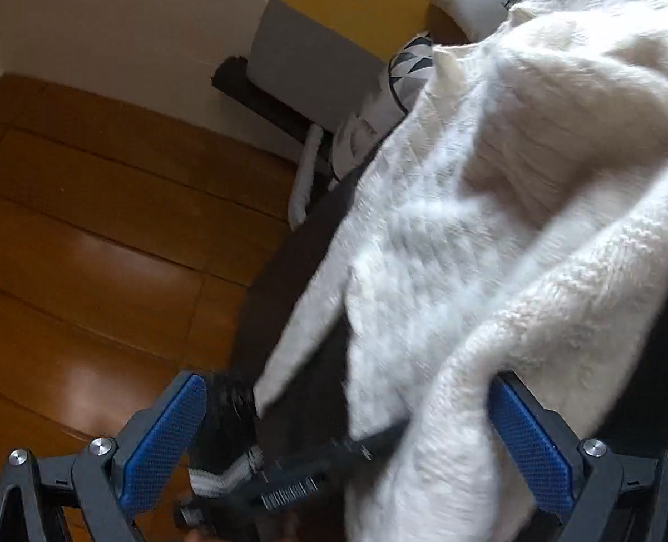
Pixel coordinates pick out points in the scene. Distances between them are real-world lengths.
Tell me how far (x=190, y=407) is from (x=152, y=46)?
62.49 inches

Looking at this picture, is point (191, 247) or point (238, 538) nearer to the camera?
point (238, 538)

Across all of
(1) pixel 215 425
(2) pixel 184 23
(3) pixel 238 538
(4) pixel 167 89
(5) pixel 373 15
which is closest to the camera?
(3) pixel 238 538

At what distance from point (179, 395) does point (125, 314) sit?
1256mm

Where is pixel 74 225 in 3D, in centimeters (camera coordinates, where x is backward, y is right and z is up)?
(-109.2, -106.2, 19.1)

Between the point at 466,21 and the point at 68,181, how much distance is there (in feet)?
5.08

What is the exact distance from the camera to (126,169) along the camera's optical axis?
1260 mm

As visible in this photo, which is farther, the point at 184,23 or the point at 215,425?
the point at 184,23

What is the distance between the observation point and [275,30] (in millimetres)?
848

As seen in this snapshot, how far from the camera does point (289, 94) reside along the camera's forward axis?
3.457ft

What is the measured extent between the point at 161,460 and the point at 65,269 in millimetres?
1393

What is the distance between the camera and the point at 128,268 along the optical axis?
45.54 inches

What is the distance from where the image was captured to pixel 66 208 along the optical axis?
1.09 meters

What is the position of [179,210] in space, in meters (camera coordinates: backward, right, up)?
(-1.323, -0.649, 0.254)

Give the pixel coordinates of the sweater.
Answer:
(543, 182)

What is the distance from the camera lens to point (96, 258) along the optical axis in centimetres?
110.7

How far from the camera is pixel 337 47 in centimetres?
85.8

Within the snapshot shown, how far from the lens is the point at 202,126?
4.942 ft
